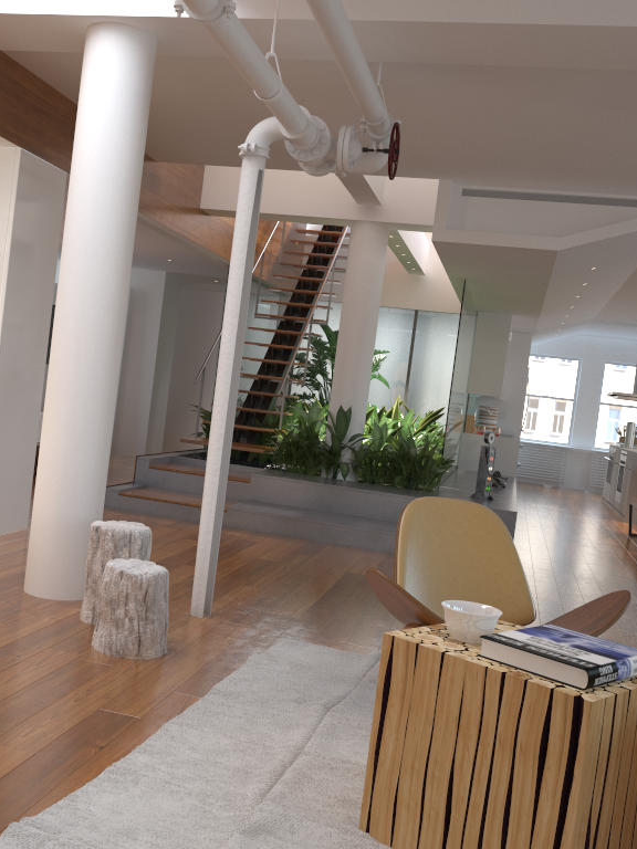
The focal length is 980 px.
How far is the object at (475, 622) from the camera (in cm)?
247.8
